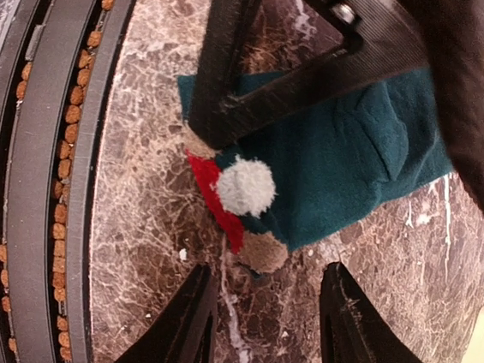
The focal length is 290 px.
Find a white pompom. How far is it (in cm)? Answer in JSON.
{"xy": [246, 187], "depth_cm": 10.3}
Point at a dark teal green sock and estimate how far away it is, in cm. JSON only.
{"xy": [343, 151], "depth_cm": 14.0}
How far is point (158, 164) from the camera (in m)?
0.118
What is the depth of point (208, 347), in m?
0.076
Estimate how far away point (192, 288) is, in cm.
6.4
